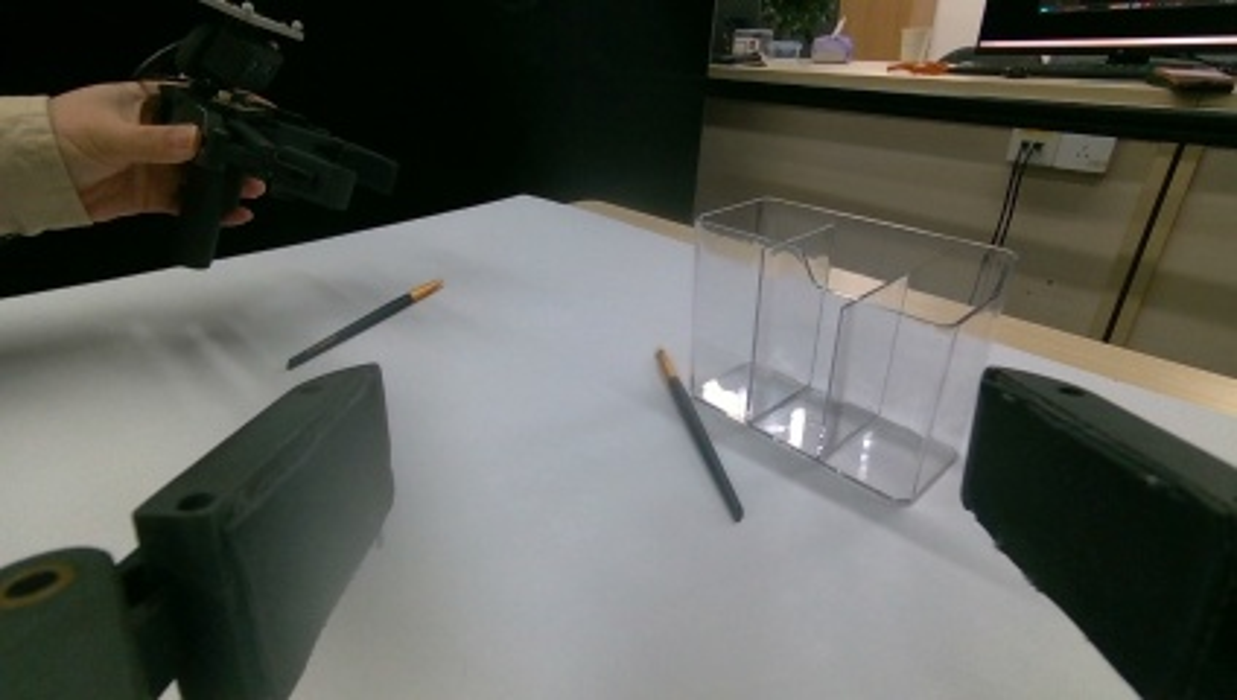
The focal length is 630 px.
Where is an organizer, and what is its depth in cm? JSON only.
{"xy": [847, 301], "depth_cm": 25.5}
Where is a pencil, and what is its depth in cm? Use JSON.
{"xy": [418, 293], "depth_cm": 47.0}
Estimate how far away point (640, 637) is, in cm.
21.7
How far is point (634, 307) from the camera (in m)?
0.463
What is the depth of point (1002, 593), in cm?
23.2
